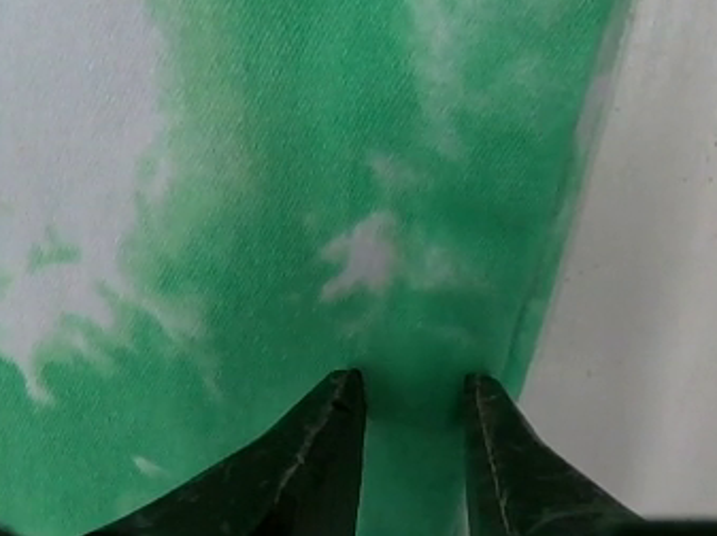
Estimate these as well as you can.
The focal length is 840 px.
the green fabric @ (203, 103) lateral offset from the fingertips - 3.3 cm to the left
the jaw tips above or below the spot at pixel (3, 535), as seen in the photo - above
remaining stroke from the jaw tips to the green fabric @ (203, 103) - 2.6 cm
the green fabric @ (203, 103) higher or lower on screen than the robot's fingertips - higher
